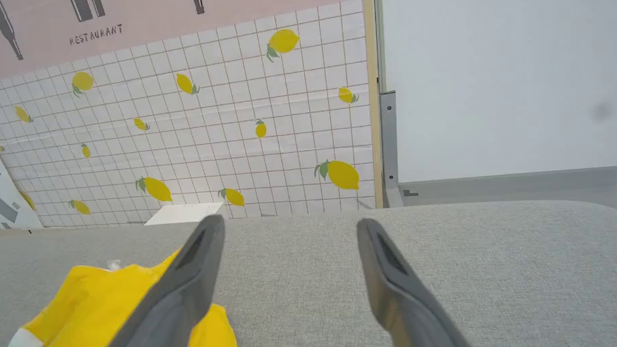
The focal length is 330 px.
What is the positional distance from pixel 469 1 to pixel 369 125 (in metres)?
0.39

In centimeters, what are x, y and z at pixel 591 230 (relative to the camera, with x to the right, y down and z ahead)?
(28.0, 5.7, 34.4)

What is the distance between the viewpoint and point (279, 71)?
82.2cm

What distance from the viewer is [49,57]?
87.5cm

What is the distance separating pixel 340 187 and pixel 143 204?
0.64 meters

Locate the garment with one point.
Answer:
(75, 318)

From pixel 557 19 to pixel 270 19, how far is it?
0.69 m

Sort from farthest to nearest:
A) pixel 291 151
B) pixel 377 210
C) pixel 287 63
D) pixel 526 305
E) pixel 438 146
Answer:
pixel 438 146
pixel 291 151
pixel 287 63
pixel 377 210
pixel 526 305

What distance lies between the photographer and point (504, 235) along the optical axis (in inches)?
13.68

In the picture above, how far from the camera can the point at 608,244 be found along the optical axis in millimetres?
321

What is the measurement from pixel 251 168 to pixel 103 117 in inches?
18.05

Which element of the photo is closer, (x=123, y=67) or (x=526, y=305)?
(x=526, y=305)

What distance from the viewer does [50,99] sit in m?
0.93

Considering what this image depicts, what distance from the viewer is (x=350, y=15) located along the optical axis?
756 millimetres

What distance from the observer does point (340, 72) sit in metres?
0.81

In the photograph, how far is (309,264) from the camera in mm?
336

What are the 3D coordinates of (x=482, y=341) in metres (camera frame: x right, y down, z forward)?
(0.121, 0.117, 0.233)

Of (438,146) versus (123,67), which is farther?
(438,146)
